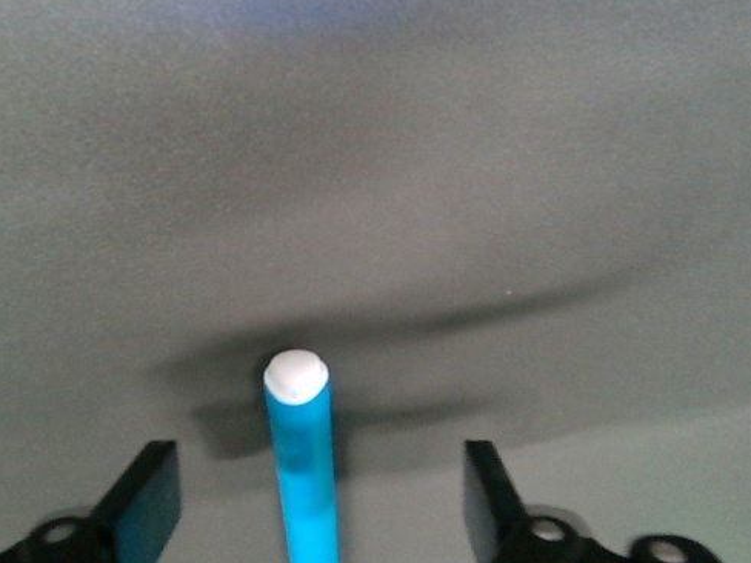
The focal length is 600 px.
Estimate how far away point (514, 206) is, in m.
0.126
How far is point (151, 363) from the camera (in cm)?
14.4
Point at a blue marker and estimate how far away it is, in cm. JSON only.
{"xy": [297, 377], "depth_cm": 13.7}
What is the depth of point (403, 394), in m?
0.155
